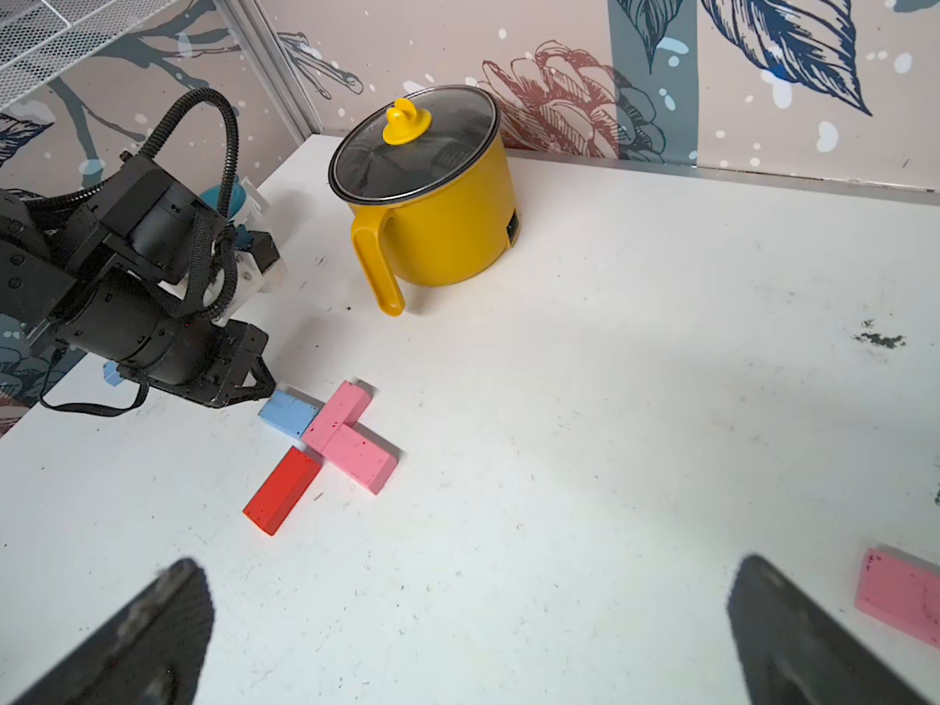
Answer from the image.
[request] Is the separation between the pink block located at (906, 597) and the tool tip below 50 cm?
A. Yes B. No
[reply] A
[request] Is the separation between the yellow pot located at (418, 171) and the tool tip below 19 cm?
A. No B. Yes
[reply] A
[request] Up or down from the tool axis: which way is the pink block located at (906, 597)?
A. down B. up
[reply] A
